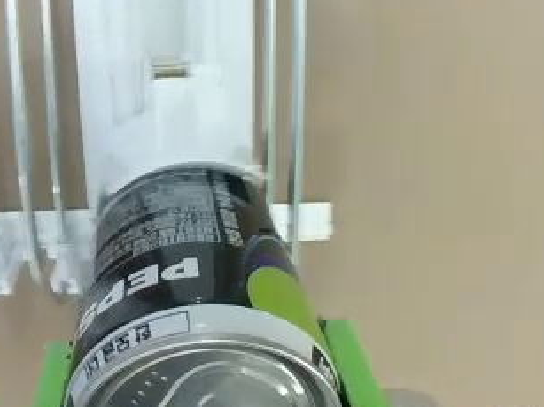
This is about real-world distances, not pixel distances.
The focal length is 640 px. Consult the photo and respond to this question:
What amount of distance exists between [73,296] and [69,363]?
0.511 feet

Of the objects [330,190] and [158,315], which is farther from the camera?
[330,190]

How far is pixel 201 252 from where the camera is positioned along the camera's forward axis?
13.7 centimetres

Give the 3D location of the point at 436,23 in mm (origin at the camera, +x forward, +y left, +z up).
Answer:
(246, -67, 70)

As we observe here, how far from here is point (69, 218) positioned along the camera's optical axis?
0.249 meters

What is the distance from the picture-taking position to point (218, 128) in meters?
0.238

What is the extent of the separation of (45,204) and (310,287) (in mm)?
120

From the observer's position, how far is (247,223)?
15.6cm

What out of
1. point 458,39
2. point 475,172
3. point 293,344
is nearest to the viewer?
point 293,344

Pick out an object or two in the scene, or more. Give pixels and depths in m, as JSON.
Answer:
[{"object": "can", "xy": [201, 312], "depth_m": 0.117}]

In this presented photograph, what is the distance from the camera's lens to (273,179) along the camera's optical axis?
259mm

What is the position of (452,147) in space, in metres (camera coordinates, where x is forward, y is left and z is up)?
(0.268, -0.078, 0.023)

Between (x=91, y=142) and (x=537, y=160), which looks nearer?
(x=91, y=142)

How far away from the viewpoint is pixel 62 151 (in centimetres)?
24.0

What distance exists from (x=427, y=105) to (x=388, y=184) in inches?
1.47

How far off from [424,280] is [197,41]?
5.94 inches

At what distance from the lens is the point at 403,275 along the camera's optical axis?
0.290m

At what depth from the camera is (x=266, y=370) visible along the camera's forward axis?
11.4cm
